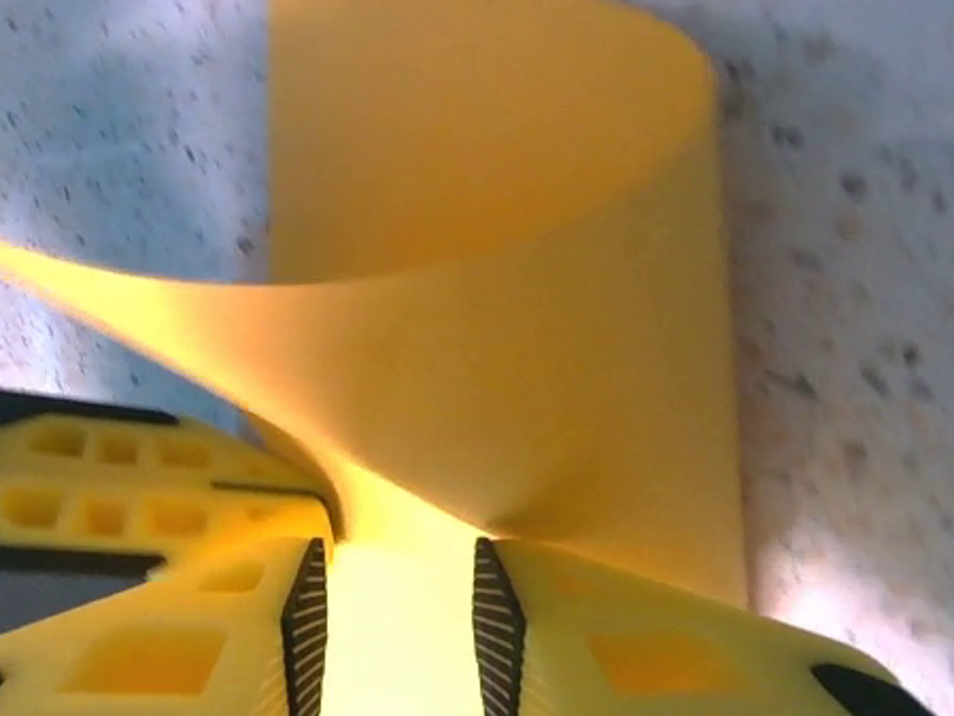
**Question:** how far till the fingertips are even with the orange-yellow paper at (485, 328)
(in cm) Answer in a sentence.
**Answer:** Looking down the gripper's axis, the fingertips are behind the orange-yellow paper at (485, 328) by 2.5cm.

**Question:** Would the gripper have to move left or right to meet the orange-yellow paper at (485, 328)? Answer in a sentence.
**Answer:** Relative to the gripper, the orange-yellow paper at (485, 328) is on the right.

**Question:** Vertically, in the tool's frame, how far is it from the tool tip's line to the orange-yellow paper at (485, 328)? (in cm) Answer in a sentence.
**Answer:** In the eye-in-hand camera, the up/down gap between the gripper's aim and the orange-yellow paper at (485, 328) is 1.8cm up.

